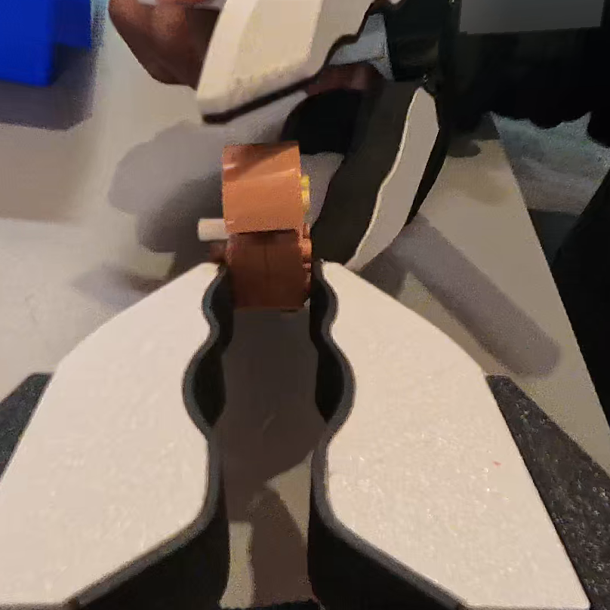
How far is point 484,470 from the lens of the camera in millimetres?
79

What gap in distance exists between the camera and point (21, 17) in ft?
0.844

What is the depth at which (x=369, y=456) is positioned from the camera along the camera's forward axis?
0.080 metres

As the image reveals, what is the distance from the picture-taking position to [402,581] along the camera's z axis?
65 millimetres

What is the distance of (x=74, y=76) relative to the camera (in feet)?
0.993

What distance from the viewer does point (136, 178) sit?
269 millimetres
